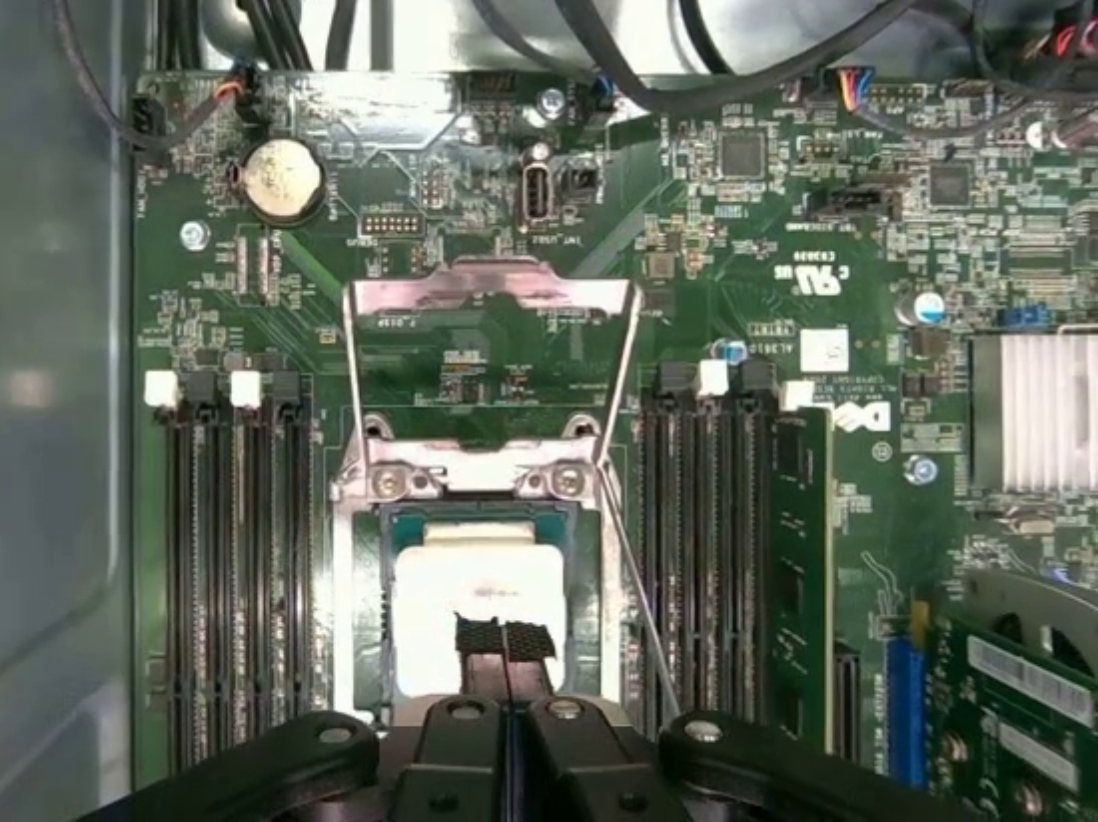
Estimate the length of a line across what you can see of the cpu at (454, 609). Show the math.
Actual size ≈ 4.4 cm
Opposite edges: (393, 613), (566, 604)
Size in pixels = sqrt((566 - 393)^2 + (613 - 604)^2) = 173 px
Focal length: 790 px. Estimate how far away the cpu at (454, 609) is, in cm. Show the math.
Distance = focal length * actual size / size in pixels = 790 * 4.4 / 173 = 20.1 cm
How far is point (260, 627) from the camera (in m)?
0.208
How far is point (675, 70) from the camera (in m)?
0.228
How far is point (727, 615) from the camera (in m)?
0.211
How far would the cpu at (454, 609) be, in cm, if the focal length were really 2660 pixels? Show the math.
Distance = focal length * actual size / size in pixels = 2660 * 4.4 / 173 = 67.7 cm
